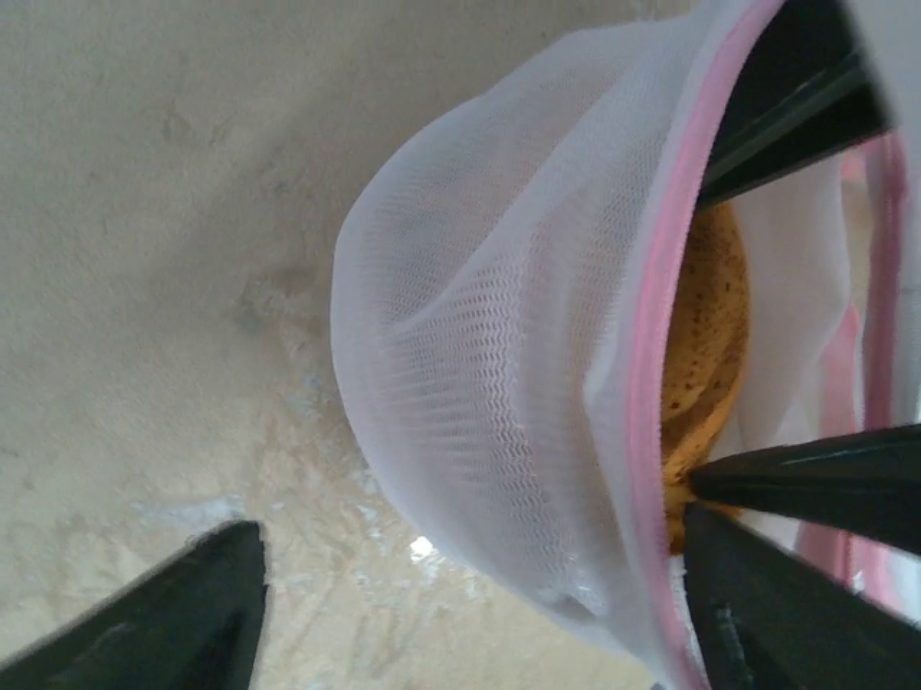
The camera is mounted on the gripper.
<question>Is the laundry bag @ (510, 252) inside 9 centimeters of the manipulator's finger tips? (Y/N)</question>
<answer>Y</answer>
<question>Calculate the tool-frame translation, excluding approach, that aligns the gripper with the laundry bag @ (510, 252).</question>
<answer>0.7 centimeters right; 4.2 centimeters up</answer>
